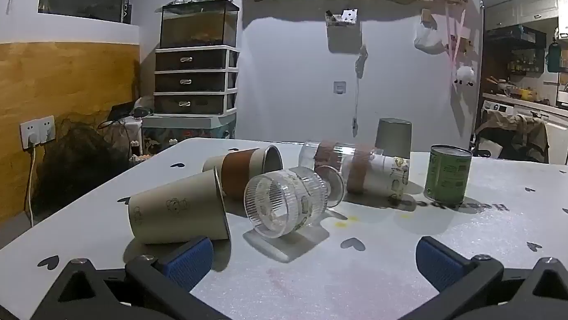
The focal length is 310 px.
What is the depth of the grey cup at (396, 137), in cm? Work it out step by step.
Actual span ≈ 6.5 cm
Edge pixels: (376, 135), (411, 140)
Span in pixels = √((411 - 376)² + (140 - 135)²) = 35 px
Depth = focal length × actual span / span in pixels = 310 × 6.5 / 35 = 57.6 cm
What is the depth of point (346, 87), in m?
1.349
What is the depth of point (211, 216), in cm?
29.7
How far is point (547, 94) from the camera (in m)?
2.381
